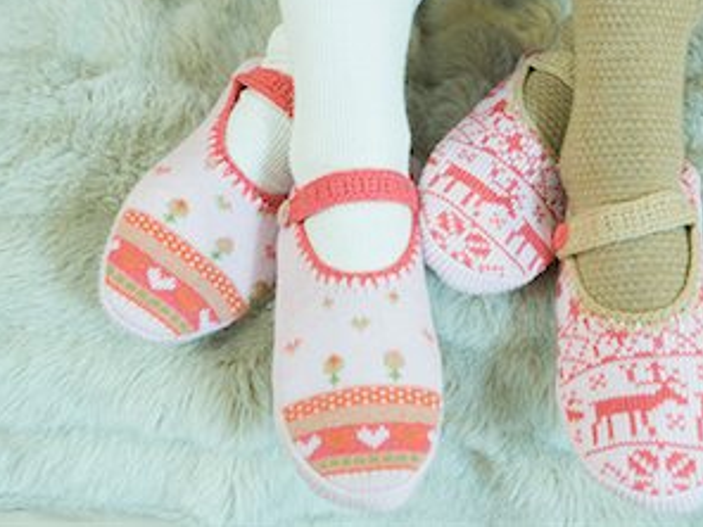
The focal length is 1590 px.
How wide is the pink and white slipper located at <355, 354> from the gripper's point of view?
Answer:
About 8.8 cm.
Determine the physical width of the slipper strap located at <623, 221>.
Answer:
It measures about 2.0 cm.
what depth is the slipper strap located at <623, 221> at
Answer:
About 87.9 cm from the camera.
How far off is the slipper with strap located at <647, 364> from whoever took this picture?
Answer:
Its depth is about 85.0 cm.
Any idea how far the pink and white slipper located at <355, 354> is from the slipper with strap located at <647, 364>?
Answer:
The distance is about 15.6 cm.
